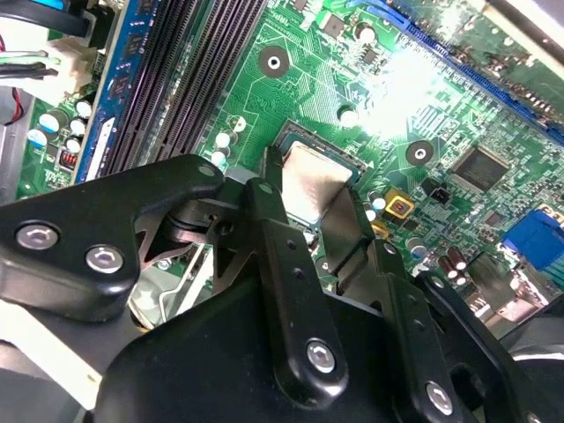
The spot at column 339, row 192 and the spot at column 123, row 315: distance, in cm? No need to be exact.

11

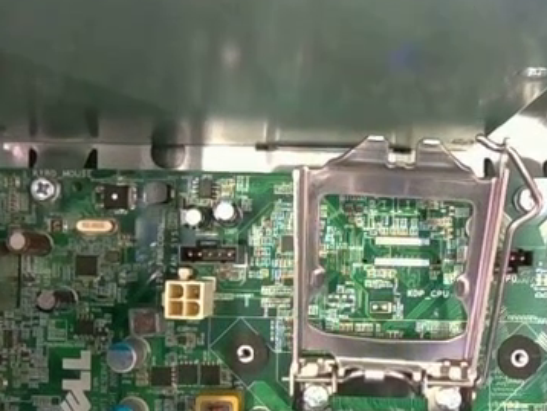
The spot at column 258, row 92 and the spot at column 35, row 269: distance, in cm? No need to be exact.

9

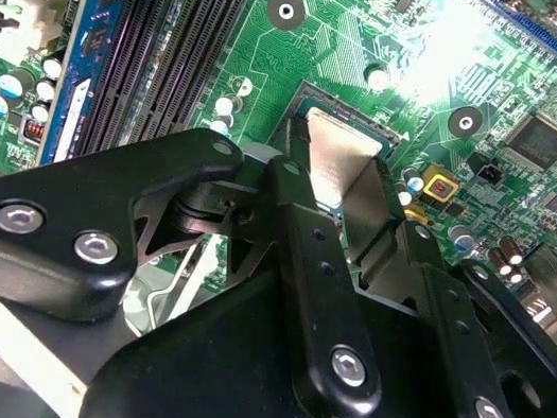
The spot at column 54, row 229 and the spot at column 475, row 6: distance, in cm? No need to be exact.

13

